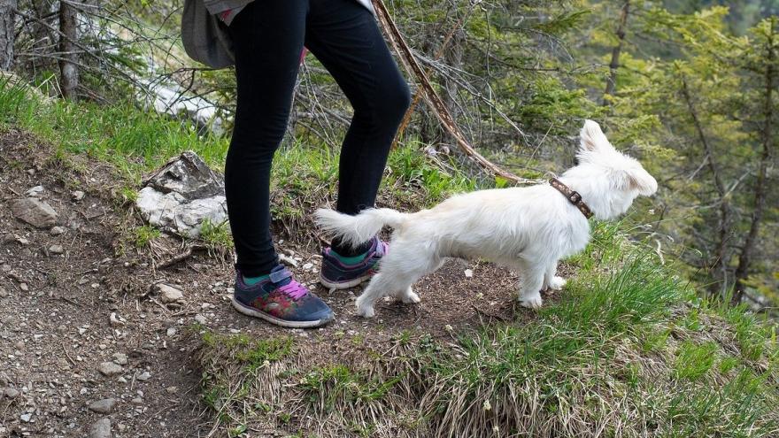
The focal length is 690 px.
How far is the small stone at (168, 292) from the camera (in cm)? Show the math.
Edge pixels: (157, 291), (182, 291)
Real span ≈ 12.9 cm
Span in the image = 182 - 157 = 25 px
Depth = focal length × real span / span in the image = 690 × 12.9 / 25 = 356.0 cm
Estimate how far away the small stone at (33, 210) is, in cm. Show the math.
Edge pixels: (10, 202), (56, 222)
Real span ≈ 27.8 cm
Span in the image = √((56 - 10)² + (222 - 202)²) = 50 px
Depth = focal length × real span / span in the image = 690 × 27.8 / 50 = 383.6 cm
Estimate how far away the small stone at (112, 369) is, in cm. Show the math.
Edge pixels: (97, 369), (123, 369)
Real span ≈ 11.5 cm
Span in the image = 123 - 97 = 26 px
Depth = focal length × real span / span in the image = 690 × 11.5 / 26 = 305.2 cm
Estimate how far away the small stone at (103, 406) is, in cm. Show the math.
Edge pixels: (88, 408), (115, 404)
Real span ≈ 11.5 cm
Span in the image = √((115 - 88)² + (408 - 404)²) = 27 px
Depth = focal length × real span / span in the image = 690 × 11.5 / 27 = 293.9 cm
